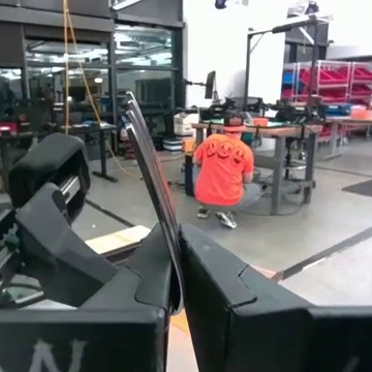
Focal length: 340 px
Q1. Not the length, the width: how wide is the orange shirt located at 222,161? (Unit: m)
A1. 0.42 meters

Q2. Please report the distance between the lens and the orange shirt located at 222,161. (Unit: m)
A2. 2.68 meters

